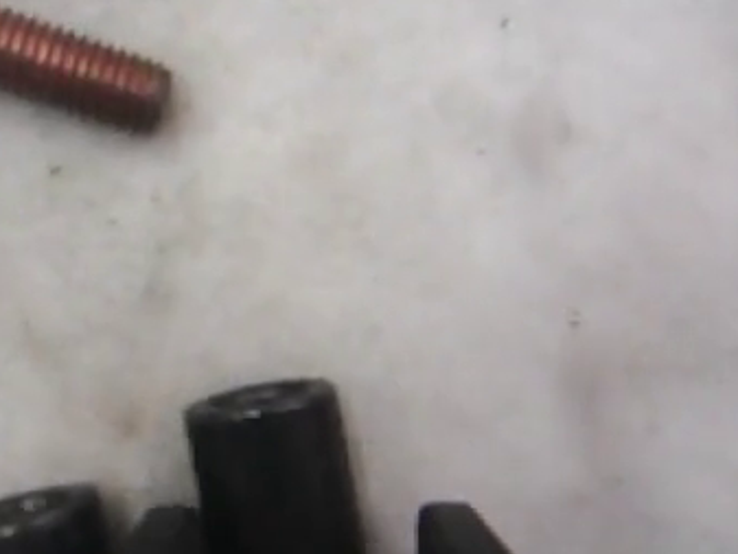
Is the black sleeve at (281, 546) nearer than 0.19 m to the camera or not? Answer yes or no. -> yes
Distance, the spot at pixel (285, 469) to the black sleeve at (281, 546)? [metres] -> 0.008 m
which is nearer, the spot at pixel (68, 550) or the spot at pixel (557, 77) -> the spot at pixel (68, 550)
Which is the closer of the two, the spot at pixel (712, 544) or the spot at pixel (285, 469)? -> the spot at pixel (285, 469)
